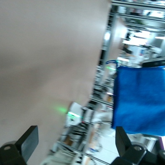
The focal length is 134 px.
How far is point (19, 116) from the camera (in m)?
0.546
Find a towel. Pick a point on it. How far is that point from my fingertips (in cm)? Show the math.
Where the fingertips would meet: at (76, 134), depth ≈ 16.4 cm
Towel: at (140, 99), depth ≈ 25.8 cm
Ahead = object depth − fingertip depth = 25.8 − 16.4 = 9.4 cm
Right of the fingertips ≈ 11.8 cm
Down from the fingertips ≈ -3.1 cm
Straight-line distance = √(ahead² + right² + down²) = √(9.4² + 11.8² + (-3.1)²) = 15.4 cm
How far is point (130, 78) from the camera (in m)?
0.280
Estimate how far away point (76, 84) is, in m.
1.105
